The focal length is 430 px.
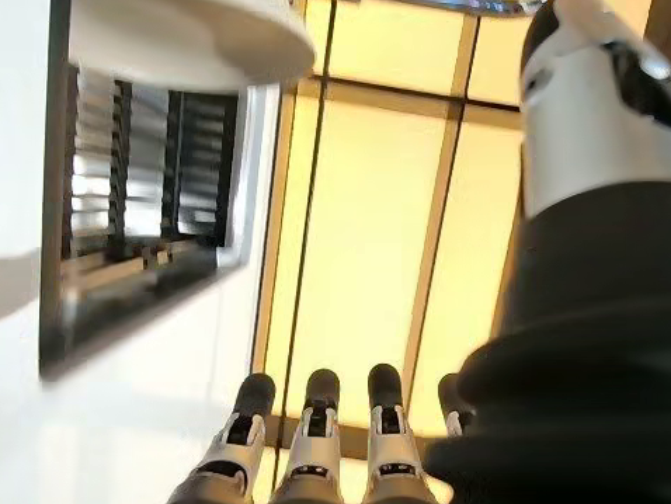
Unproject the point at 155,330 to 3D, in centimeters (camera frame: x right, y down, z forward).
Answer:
(-15.8, 7.0, 38.2)

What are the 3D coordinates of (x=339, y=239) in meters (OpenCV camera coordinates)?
(0.007, -0.021, 0.731)

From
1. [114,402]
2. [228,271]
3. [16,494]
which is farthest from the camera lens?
[228,271]

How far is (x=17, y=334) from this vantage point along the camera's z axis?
0.22 meters

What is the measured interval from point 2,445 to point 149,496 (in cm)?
24.5

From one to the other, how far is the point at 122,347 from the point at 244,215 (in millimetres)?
316

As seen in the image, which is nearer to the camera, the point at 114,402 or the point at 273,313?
the point at 114,402

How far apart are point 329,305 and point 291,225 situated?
0.15 meters

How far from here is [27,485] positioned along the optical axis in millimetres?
234

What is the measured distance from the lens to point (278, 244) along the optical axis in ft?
2.40

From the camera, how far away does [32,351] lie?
233 millimetres

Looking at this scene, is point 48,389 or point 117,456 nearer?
point 48,389

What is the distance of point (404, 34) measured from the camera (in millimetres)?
690

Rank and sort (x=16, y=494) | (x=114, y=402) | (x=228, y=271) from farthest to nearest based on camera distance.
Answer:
(x=228, y=271)
(x=114, y=402)
(x=16, y=494)

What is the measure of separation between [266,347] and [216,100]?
41.8 cm

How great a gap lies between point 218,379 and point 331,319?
0.23 metres

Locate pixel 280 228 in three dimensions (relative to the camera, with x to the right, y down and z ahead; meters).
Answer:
(-0.092, -0.040, 0.728)

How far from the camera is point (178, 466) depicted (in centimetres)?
48.2

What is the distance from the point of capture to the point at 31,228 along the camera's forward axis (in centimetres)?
22.5

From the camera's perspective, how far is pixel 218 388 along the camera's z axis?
59.0cm

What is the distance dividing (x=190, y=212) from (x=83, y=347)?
0.929ft

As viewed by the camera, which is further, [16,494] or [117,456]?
[117,456]

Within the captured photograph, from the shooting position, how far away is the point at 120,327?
32.4 centimetres
